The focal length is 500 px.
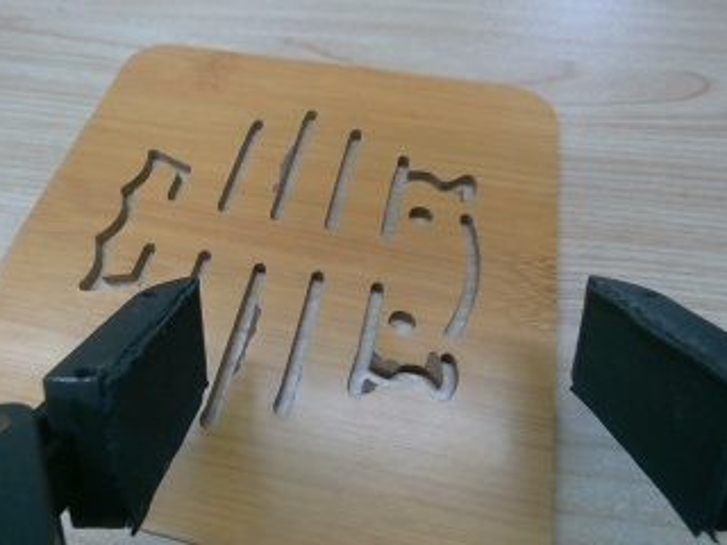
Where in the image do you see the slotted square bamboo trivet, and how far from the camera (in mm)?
[321, 228], 133 mm

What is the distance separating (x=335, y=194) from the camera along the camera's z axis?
0.457ft

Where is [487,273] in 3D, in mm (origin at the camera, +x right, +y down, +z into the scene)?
(31, 0, 127)

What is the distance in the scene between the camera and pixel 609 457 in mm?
107

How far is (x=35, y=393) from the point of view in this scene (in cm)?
11.0

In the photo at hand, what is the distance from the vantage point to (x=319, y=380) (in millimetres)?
113

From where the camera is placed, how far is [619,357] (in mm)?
81

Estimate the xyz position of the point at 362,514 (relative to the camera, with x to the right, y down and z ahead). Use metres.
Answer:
(0.000, 0.049, 0.100)

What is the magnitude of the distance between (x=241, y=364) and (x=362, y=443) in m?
0.033

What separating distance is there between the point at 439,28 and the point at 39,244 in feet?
0.478

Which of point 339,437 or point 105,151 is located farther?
point 105,151

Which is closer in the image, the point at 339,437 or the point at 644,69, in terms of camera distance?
the point at 339,437

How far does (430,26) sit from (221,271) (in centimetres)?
11.7

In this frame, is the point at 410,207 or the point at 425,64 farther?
the point at 425,64

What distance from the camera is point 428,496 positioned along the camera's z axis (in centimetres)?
10.2

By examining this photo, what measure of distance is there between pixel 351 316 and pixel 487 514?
0.170 ft

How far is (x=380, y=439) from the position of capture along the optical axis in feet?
0.352

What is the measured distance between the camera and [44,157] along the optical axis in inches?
5.74
